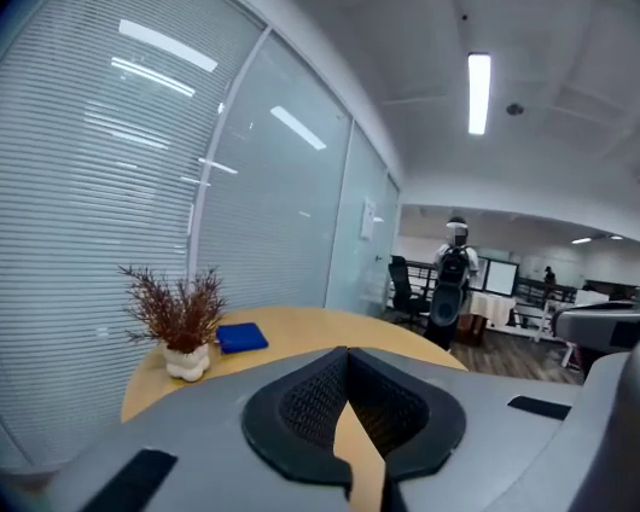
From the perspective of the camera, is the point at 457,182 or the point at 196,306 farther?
the point at 457,182

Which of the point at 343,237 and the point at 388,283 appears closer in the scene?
the point at 343,237

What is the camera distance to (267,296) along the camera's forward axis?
1063mm

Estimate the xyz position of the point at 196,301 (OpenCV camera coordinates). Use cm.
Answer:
(-25.4, 9.1, 33.6)

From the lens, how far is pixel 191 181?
0.657 meters

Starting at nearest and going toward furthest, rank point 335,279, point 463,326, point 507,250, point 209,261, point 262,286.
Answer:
point 209,261 → point 262,286 → point 335,279 → point 463,326 → point 507,250

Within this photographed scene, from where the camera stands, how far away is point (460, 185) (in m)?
2.408

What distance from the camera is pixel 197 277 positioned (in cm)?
73.4

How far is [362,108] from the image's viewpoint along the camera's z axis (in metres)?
1.597

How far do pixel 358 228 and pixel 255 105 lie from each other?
1405mm

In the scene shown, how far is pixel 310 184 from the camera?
121.8 cm

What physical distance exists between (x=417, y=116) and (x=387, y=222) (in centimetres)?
192.9

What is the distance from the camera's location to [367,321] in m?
0.840

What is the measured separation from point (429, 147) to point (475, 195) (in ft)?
3.971

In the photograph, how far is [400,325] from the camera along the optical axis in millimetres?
2310

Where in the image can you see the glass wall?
(169,53)

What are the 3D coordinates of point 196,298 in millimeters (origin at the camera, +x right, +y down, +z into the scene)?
(-254, 86, 336)

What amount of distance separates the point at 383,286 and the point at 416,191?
179.6cm
